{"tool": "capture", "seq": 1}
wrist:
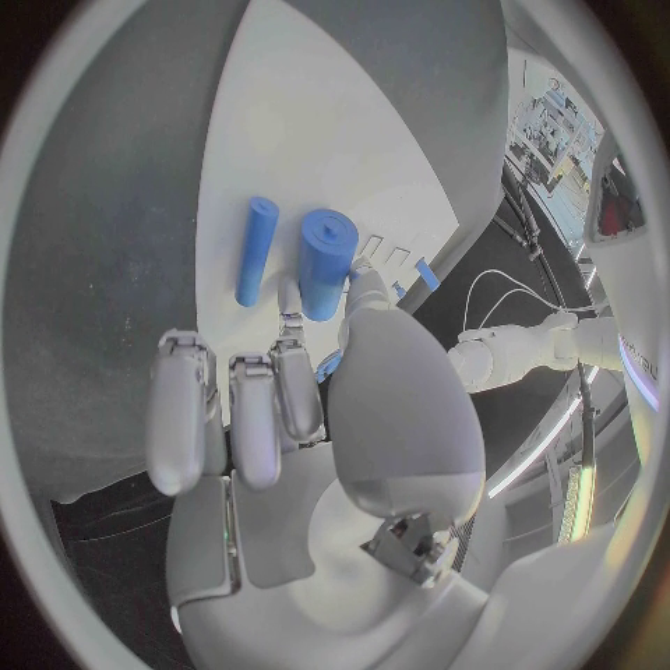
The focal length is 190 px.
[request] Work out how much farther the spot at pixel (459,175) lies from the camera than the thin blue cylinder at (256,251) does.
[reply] 8.6 cm.
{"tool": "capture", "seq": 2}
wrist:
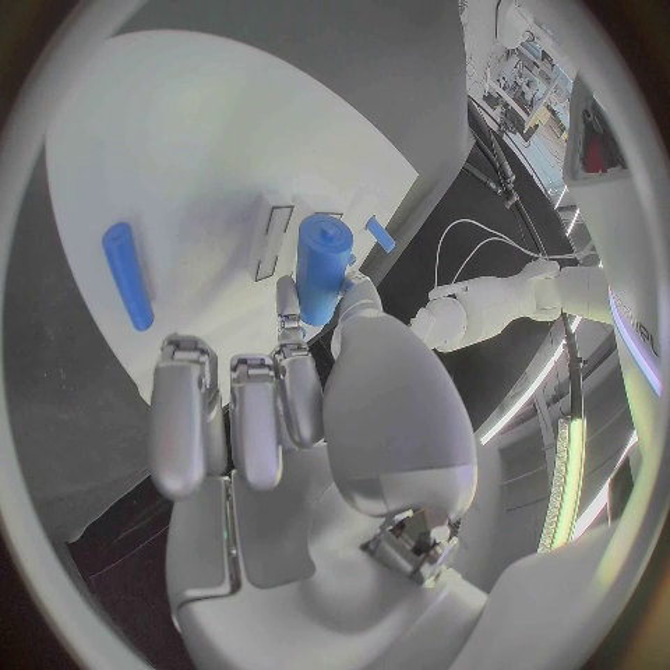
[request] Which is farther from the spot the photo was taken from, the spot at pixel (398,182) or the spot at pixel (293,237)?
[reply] The spot at pixel (398,182).
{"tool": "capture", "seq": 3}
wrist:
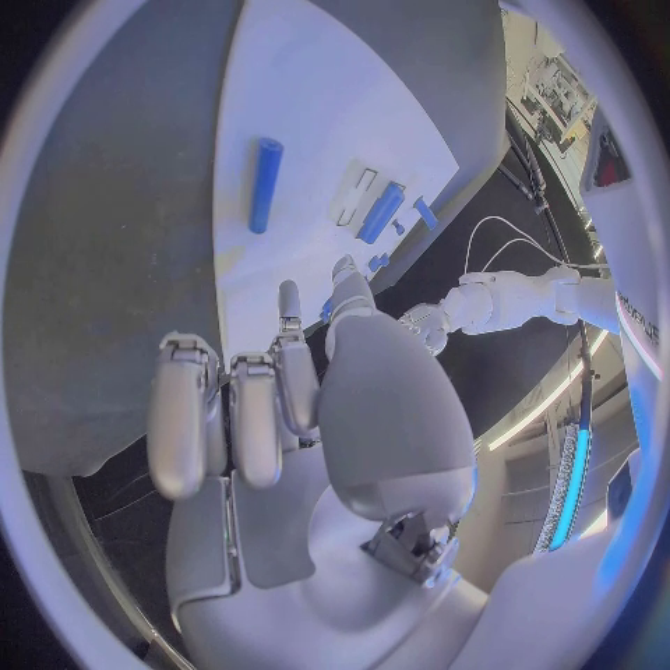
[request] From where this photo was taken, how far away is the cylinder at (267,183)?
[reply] 9.3 cm.
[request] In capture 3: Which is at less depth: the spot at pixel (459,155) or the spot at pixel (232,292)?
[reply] The spot at pixel (232,292).
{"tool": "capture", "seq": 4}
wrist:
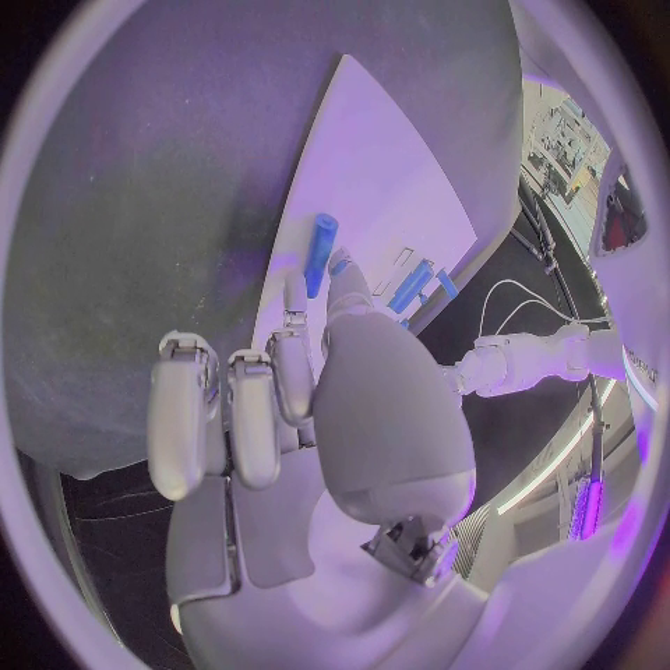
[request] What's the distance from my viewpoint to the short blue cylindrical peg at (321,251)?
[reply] 11.5 cm.
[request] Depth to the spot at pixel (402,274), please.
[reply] 19.9 cm.
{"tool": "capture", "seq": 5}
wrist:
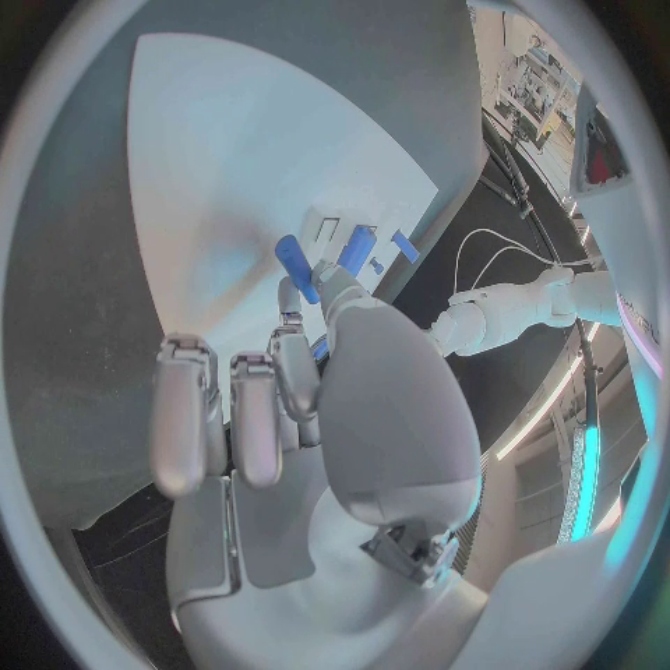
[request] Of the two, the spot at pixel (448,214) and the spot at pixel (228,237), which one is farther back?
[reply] The spot at pixel (448,214).
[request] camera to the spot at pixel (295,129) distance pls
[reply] 7.9 cm.
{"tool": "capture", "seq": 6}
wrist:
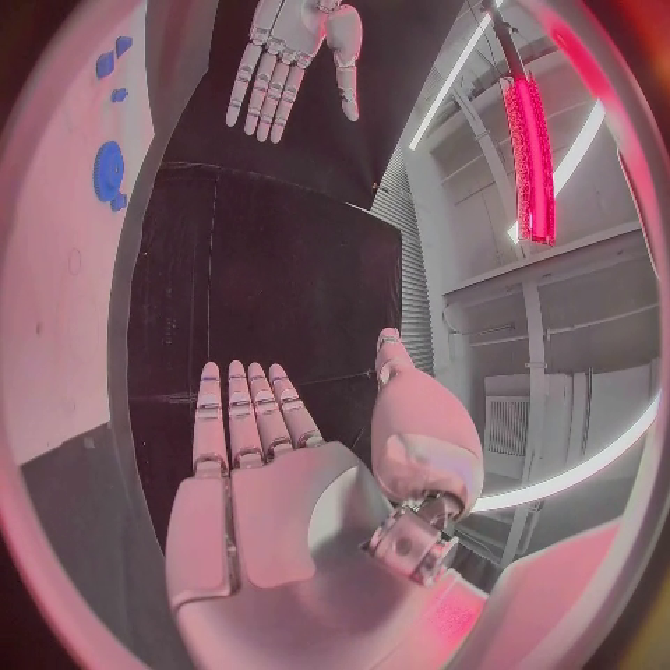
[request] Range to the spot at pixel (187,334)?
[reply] 54.9 cm.
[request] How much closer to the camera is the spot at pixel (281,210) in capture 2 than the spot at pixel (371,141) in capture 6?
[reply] 72.4 cm.
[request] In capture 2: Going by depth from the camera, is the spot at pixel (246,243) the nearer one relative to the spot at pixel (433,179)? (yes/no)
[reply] Yes.
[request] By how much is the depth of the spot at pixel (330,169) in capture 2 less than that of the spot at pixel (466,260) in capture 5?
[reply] 45.1 cm.
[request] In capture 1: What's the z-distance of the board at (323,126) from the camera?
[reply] 6.9 cm.
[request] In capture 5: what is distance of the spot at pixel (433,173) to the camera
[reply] 22.1 cm.
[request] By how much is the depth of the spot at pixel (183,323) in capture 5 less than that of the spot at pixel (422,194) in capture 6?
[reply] 151.6 cm.
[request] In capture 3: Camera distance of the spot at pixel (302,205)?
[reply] 14.6 cm.
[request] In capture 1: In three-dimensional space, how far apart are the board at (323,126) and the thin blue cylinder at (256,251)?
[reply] 5.9 cm.
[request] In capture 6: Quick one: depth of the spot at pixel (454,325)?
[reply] 158.3 cm.
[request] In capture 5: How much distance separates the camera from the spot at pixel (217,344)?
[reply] 15.8 cm.
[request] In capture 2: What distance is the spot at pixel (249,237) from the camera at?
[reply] 12.5 cm.
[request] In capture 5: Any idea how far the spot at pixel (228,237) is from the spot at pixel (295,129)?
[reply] 6.4 cm.
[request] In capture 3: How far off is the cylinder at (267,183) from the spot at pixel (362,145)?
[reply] 9.0 cm.
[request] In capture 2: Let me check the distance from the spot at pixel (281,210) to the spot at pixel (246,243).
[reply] 3.5 cm.
